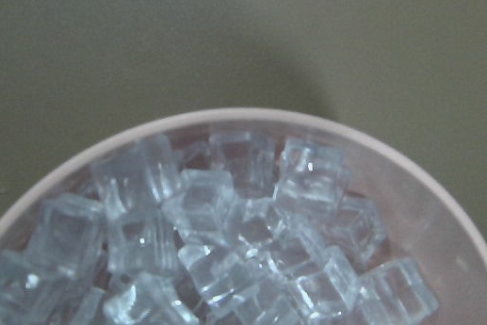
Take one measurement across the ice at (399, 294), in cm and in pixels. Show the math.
True size ≈ 2.8 cm
Endpoints: (365, 313), (423, 281)
Size in pixels = √((423 − 365)² + (313 − 281)²) = 66 px
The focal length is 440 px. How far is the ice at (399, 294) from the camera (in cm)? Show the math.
Depth = focal length × true size ÷ size in pixels = 440 × 2.8 ÷ 66 = 18.7 cm
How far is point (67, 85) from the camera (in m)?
0.23
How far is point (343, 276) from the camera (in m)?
0.19
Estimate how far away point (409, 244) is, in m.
0.18
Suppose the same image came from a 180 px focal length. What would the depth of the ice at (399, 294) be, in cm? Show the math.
Depth = focal length × true size ÷ size in pixels = 180 × 2.8 ÷ 66 = 7.6 cm
